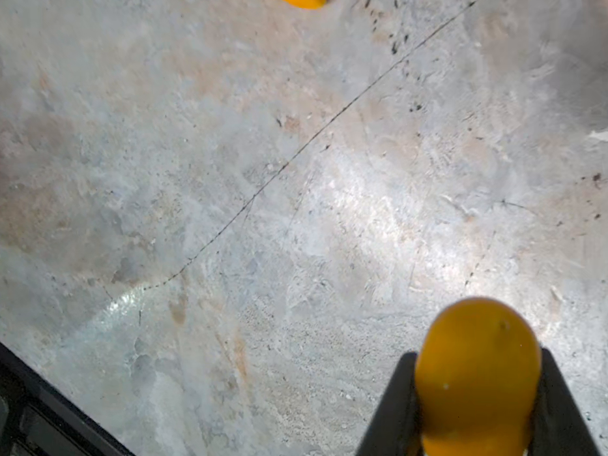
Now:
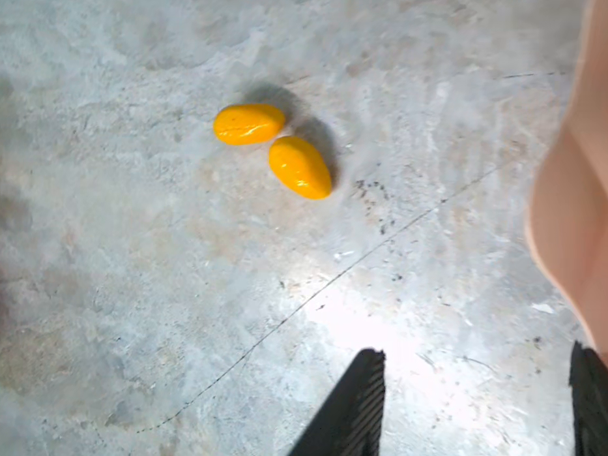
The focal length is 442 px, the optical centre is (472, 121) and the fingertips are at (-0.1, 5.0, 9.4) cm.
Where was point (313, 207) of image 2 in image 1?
[306, 26]
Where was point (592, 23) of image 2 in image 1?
out of view
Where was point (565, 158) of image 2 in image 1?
out of view
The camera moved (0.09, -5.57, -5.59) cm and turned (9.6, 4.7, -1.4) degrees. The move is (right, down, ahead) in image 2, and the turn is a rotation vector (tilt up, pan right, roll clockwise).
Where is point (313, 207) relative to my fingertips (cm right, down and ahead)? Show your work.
Match in image 1: (306, 26)
Lens distortion: small, but non-square pixels can throw off triangulation
Estimated depth ≈ 25.3 cm
Right of the camera ≈ -9.2 cm
Down from the camera ≈ 4.6 cm
Offset = (right, down, depth) - fingertips = (-9.2, 4.6, 25.3) - (-0.1, 5.0, 9.4) = (-9.1, -0.4, 15.9) cm
Is that point where the fingertips would close? no
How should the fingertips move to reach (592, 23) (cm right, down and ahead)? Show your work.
Match in image 1: out of view, so can't triangulate
Estimated depth ≈ 17.3 cm
Right of the camera ≈ 4.7 cm
Down from the camera ≈ -3.6 cm
Offset = (right, down, depth) - fingertips = (4.7, -3.6, 17.3) - (-0.1, 5.0, 9.4) = (4.8, -8.6, 7.9) cm
Is that point where the fingertips would close? no
